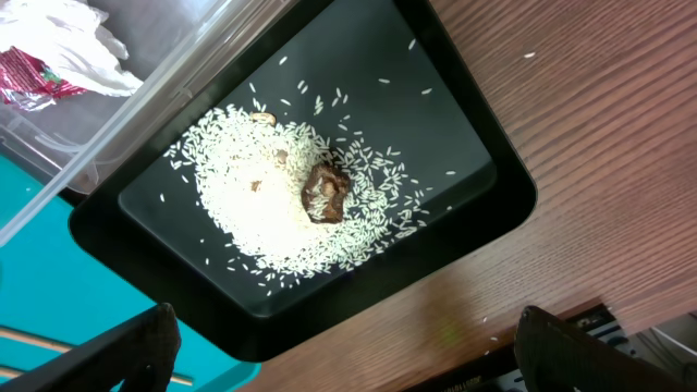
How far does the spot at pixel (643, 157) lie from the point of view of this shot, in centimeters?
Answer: 24.8 cm
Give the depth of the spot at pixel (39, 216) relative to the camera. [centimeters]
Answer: 27.9 cm
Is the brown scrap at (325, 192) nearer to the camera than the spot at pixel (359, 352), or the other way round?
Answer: the brown scrap at (325, 192)
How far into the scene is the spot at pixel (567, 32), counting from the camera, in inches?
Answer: 8.3 in
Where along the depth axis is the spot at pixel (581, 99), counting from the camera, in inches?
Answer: 9.0 in
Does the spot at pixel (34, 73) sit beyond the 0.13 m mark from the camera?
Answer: yes
